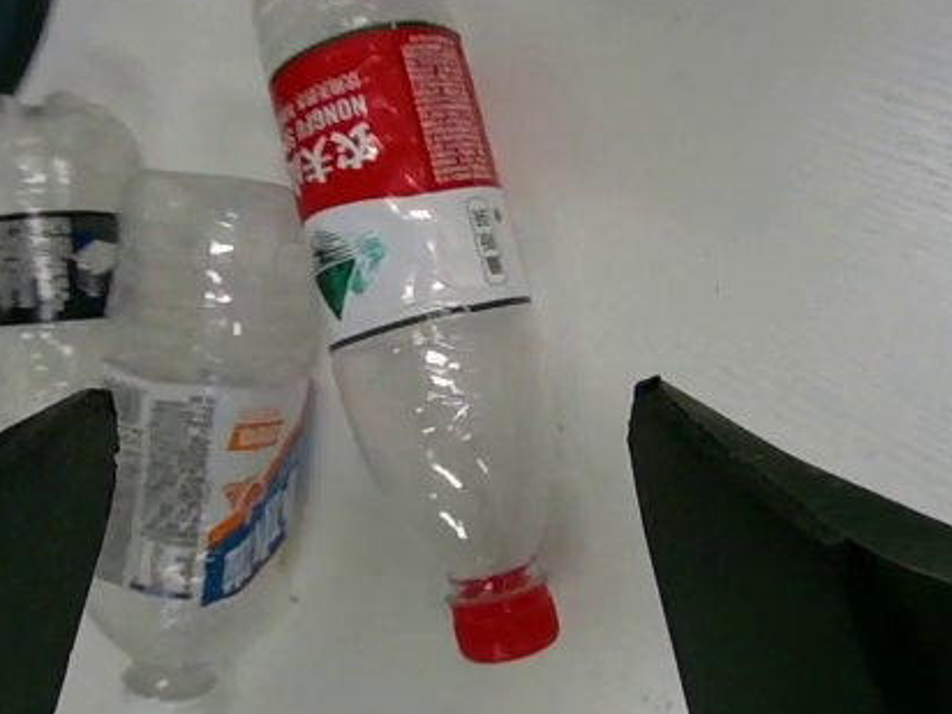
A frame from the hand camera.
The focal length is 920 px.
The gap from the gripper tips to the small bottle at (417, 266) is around twelve centimetres.
